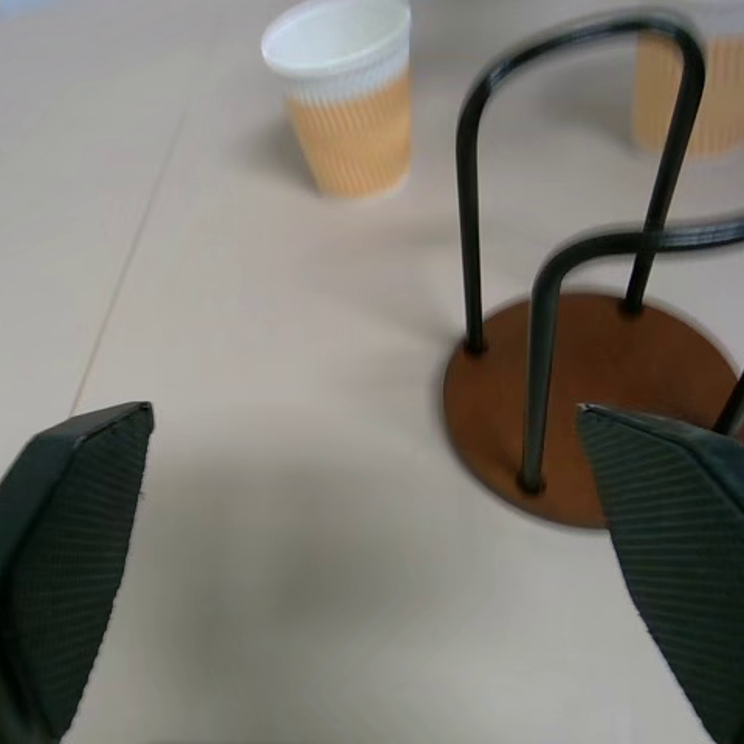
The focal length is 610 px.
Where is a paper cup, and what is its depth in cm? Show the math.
Pixel: (349, 151)
Opposite edges: (285, 98), (409, 98)
Apparent size = 409 - 285 = 124 px
Actual size ≈ 6.2 cm
Distance = focal length * actual size / apparent size = 610 * 6.2 / 124 = 30.5 cm
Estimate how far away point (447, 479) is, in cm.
23.5
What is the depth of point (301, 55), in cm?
31.0
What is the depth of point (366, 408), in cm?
26.1
